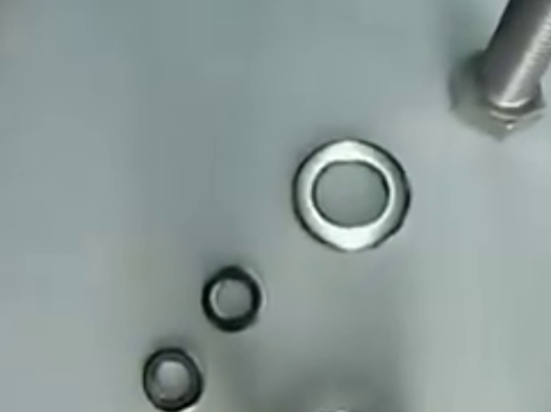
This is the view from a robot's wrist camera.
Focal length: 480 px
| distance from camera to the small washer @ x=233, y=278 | 14 centimetres. |
